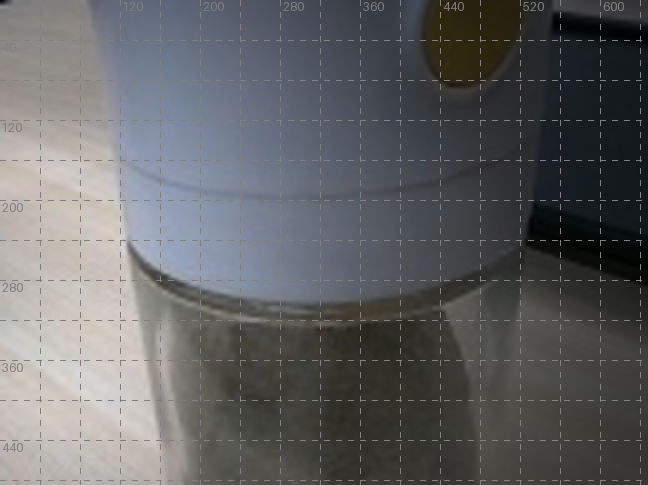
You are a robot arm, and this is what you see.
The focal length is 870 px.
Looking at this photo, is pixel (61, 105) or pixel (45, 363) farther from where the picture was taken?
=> pixel (61, 105)
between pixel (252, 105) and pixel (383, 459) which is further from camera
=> pixel (383, 459)
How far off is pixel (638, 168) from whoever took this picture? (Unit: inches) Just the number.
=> 12
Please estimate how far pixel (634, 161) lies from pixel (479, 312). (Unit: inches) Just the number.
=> 8
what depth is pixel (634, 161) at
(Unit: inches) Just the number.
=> 12
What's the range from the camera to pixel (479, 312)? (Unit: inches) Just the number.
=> 5
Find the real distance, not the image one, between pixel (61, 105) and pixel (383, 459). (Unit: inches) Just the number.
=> 13
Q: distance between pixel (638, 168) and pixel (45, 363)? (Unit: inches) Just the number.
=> 8
